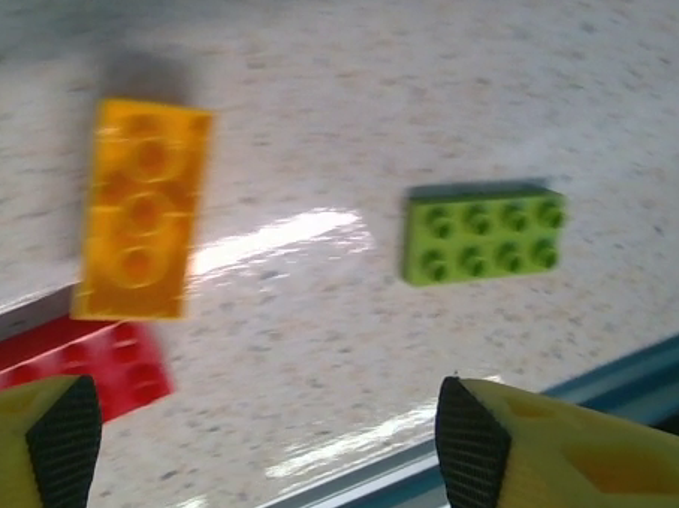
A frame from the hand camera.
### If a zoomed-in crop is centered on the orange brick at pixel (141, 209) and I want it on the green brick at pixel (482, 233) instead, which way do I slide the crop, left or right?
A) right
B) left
A) right

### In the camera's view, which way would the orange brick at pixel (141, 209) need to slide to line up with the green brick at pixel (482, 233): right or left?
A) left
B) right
B) right

